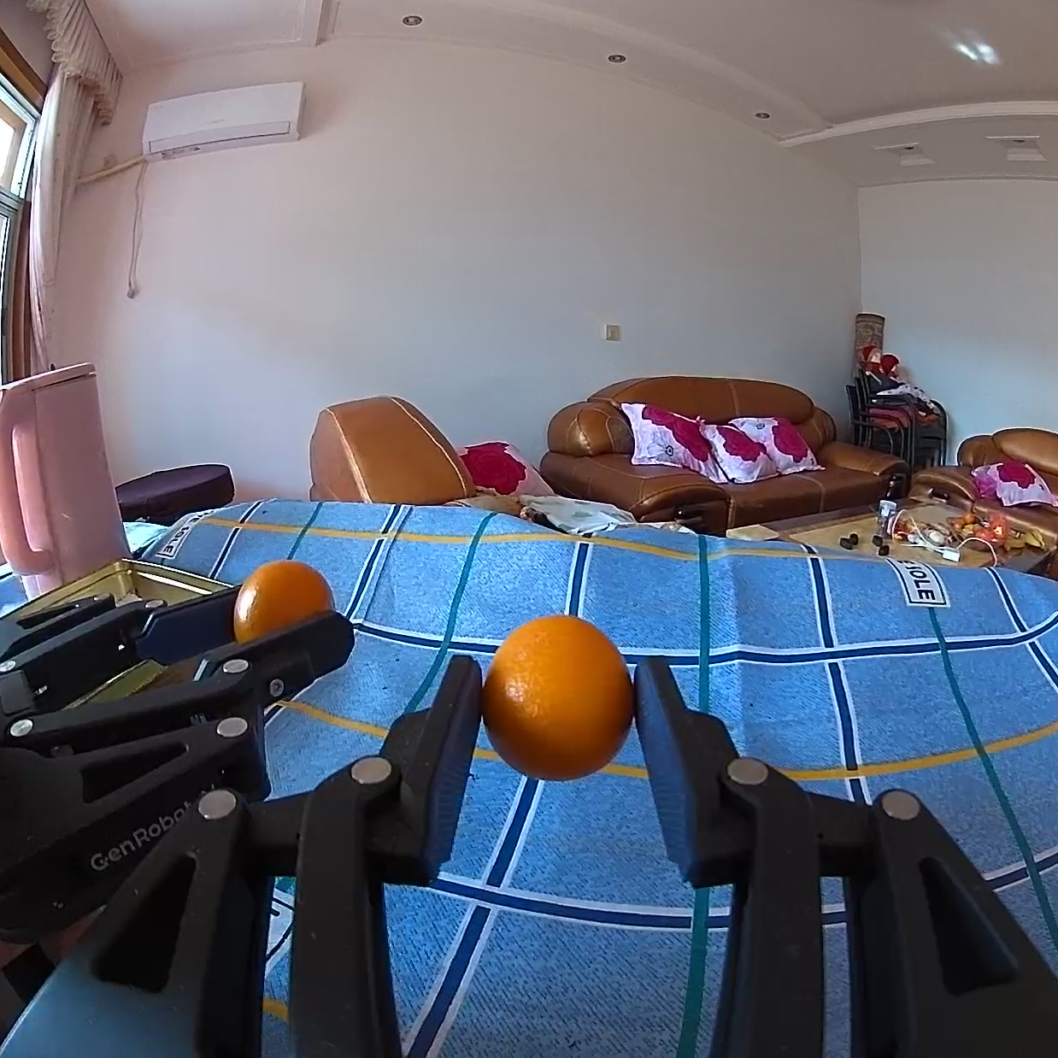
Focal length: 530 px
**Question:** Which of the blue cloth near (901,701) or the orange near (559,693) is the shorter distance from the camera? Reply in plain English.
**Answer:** Of the orange near (559,693) and the blue cloth near (901,701), the one nearer the lens is the orange.

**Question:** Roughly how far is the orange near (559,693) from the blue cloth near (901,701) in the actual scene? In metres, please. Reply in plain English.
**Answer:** The straight-line distance between the orange near (559,693) and the blue cloth near (901,701) is 0.233 m.

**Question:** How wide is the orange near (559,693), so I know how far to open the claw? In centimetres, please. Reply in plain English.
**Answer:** To grasp the orange near (559,693), the gripper must open about 3.4 cm.

